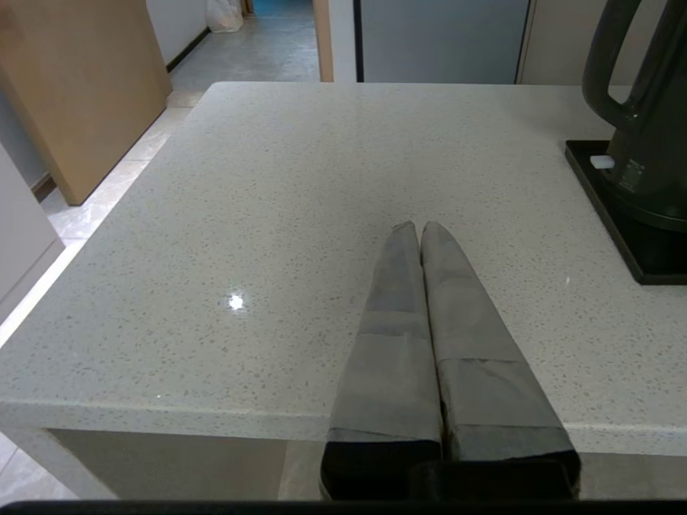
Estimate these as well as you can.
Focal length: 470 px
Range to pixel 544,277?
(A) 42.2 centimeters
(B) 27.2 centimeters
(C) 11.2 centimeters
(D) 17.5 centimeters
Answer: A
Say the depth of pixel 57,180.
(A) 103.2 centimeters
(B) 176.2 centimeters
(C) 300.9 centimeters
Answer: B
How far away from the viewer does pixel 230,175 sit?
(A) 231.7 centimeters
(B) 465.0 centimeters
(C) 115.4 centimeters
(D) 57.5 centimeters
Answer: D
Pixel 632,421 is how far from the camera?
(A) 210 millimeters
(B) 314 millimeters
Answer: B
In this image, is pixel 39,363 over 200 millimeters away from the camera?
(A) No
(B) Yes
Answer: B
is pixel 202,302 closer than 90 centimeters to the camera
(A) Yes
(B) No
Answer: A
